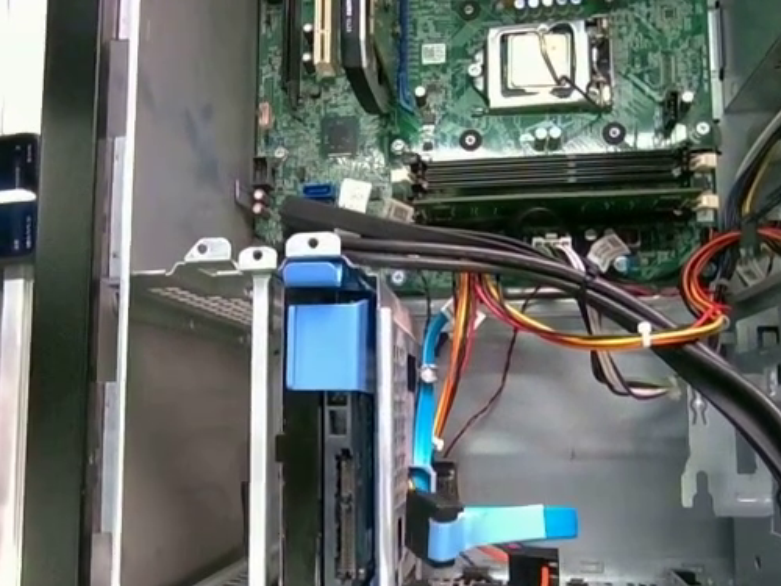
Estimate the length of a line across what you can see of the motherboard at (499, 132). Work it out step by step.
True span ≈ 24.3 cm
Edge pixels: (258, 132), (716, 132)
Span in the image = 716 - 258 = 458 px
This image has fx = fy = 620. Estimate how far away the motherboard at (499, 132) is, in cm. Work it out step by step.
Depth = focal length × true span / span in the image = 620 × 24.3 / 458 = 32.9 cm
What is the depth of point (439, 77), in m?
0.334
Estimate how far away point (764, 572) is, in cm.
26.7
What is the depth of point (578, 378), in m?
0.328
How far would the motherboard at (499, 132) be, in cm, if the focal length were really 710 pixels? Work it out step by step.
Depth = focal length × true span / span in the image = 710 × 24.3 / 458 = 37.7 cm
